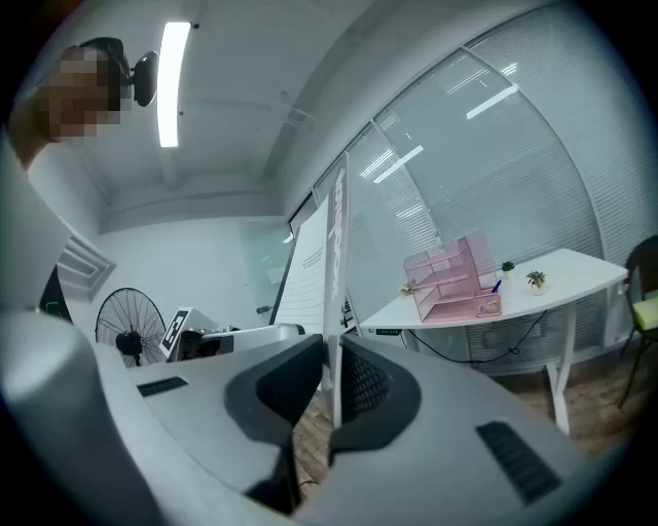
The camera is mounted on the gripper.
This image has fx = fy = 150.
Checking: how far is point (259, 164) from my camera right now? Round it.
The camera is 8 feet from point (259, 164).
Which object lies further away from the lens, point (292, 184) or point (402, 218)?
Farther: point (292, 184)
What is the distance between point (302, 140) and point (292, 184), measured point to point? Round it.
They're about 2 feet apart.
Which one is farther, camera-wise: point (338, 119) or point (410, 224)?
Point (338, 119) is the farther one.
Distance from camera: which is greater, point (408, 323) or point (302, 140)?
Point (302, 140) is deeper.
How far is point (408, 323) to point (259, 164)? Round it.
roughly 10 feet
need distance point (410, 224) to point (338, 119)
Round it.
My estimate is 5 feet.
